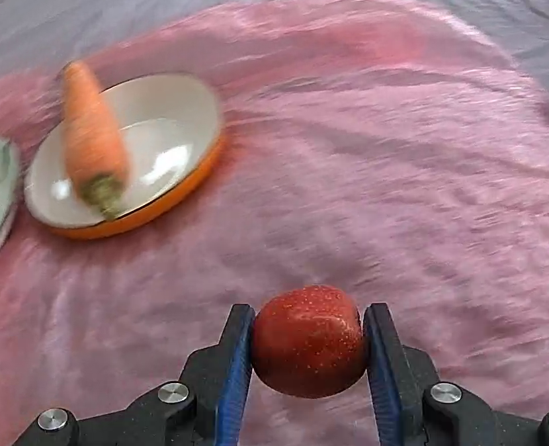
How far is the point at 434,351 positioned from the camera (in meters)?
0.180

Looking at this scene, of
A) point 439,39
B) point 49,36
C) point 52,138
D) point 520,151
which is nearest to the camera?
point 520,151

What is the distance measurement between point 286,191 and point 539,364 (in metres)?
0.177

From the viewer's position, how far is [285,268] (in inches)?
8.61

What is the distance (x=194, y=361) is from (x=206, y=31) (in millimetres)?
325

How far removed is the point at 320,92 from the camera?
0.315 meters

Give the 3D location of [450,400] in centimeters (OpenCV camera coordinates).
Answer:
(3.6, 3.7, 7.3)

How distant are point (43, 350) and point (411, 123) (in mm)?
288

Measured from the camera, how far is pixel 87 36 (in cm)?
43.5

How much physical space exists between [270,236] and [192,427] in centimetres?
16.2

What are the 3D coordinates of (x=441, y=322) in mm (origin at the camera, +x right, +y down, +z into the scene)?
(83, 51, 188)

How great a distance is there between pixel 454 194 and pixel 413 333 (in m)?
0.096

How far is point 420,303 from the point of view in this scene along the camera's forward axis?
7.70 inches

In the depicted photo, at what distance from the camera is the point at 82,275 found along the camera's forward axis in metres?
0.236

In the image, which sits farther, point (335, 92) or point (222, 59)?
point (222, 59)

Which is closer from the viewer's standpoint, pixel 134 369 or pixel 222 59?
pixel 134 369

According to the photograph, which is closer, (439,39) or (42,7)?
(439,39)

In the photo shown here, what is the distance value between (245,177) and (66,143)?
0.130 meters

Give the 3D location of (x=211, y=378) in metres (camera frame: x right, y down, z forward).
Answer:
(-0.015, 0.035, 0.087)

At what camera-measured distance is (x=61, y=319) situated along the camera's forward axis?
21.3 cm

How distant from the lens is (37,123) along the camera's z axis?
1.081 feet

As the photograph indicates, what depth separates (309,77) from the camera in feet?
1.087

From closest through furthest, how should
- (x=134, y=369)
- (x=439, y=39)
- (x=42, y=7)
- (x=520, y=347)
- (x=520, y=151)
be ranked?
(x=520, y=347) → (x=134, y=369) → (x=520, y=151) → (x=439, y=39) → (x=42, y=7)
